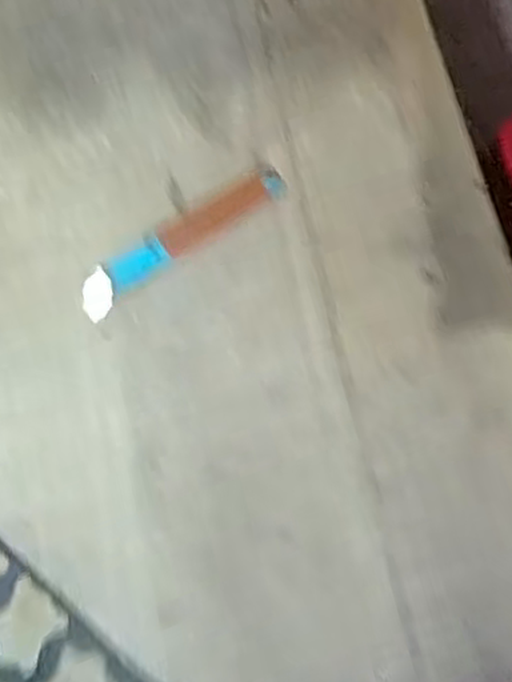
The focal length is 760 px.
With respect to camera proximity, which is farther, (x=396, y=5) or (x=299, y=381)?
(x=396, y=5)

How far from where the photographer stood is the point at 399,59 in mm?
543

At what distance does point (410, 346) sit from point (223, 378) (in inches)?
4.75

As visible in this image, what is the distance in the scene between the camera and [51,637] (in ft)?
1.53

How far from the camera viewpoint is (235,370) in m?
0.50

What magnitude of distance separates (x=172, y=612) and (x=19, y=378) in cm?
16.2

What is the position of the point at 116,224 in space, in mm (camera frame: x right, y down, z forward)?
(-94, -79, 511)

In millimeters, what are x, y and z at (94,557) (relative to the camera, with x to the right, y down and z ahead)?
(-93, 120, 473)

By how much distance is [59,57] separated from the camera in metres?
0.54

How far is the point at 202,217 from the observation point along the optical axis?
512mm

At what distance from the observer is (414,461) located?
0.48m

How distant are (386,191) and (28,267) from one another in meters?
0.24

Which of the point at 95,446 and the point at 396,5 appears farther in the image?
the point at 396,5

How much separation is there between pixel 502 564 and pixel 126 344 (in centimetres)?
25.5

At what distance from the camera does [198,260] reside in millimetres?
510

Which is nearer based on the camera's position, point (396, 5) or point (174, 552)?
point (174, 552)

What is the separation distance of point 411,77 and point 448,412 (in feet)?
0.79

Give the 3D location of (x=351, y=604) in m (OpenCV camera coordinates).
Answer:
(0.054, 0.144, 0.468)

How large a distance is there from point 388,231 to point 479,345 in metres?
0.09

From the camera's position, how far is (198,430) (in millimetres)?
492

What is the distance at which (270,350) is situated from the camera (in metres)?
0.50
